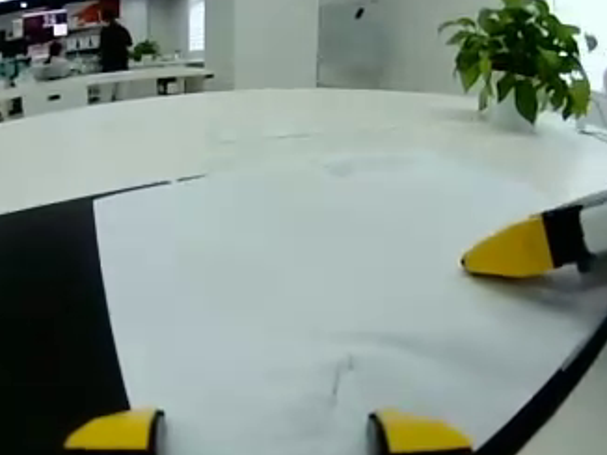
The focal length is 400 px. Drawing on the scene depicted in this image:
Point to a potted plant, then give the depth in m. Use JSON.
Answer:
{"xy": [516, 53], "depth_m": 0.721}

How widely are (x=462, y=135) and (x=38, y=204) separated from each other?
24.74 inches

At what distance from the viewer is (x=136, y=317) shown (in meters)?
0.164

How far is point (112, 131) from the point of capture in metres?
0.543

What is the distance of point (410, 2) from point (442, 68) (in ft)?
2.185

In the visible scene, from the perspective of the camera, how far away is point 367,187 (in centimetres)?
31.0

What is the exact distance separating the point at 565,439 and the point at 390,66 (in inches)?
136.92

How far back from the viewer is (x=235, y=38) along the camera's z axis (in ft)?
8.362

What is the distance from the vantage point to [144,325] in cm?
15.9

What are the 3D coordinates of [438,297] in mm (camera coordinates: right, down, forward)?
(67, 34, 182)

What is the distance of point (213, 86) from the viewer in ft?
9.698

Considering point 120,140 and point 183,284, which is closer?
point 183,284

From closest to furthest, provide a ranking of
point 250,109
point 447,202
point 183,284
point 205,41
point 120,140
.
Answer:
point 183,284 < point 447,202 < point 120,140 < point 250,109 < point 205,41

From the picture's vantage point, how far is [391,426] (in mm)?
98

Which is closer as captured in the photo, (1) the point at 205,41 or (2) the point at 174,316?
(2) the point at 174,316

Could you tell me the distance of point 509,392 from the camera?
0.416 feet

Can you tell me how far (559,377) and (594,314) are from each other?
53 mm

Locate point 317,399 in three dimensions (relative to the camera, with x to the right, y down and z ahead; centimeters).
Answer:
(0.6, 6.0, 12.8)
